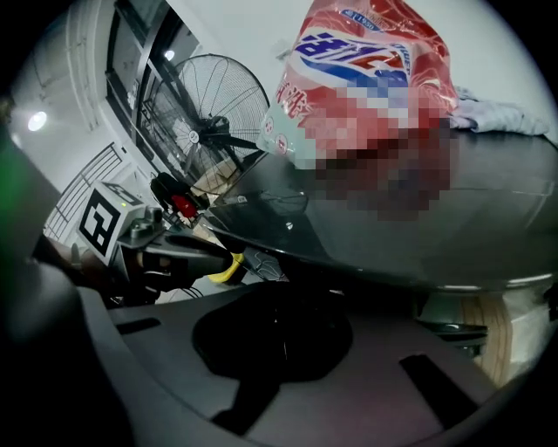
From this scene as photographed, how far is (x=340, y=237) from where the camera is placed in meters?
0.07

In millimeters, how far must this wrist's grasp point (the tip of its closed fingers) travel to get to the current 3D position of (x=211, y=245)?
109

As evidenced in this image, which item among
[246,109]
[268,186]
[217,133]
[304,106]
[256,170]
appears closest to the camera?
[304,106]

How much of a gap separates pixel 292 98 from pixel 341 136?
0.204ft

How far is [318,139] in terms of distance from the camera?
0.10 meters

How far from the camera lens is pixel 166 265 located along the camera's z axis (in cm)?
11.1

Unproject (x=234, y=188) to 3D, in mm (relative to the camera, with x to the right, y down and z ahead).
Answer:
(-75, -52, 214)

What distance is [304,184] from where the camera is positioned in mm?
121

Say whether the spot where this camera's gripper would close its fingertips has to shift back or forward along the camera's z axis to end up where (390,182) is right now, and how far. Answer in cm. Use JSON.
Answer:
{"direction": "back", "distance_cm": 2.2}

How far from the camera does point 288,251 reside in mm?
86

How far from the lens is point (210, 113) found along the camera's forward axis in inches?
20.54

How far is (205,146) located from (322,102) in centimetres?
77.0

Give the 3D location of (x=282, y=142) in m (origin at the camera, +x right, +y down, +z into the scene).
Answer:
(0.004, -0.082, 0.131)

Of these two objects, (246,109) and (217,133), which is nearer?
(246,109)

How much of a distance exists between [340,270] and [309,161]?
9.8 centimetres

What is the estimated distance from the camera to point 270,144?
0.15 metres

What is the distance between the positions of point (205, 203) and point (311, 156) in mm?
3230

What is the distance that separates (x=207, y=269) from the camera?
137 millimetres

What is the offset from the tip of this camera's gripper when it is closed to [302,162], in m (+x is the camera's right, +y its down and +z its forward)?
(0.031, -0.109, 0.018)

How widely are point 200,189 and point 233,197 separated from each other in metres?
1.31

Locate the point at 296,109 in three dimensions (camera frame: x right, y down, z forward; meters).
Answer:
(0.018, -0.103, 0.103)

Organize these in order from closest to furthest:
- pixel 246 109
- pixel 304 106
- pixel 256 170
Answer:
pixel 304 106, pixel 256 170, pixel 246 109

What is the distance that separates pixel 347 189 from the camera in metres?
0.10

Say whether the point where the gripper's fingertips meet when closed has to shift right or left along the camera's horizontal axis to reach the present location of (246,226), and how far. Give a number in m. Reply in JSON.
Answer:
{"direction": "left", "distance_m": 0.023}

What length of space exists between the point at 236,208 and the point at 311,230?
9.9 centimetres

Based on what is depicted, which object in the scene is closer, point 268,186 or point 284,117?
point 284,117
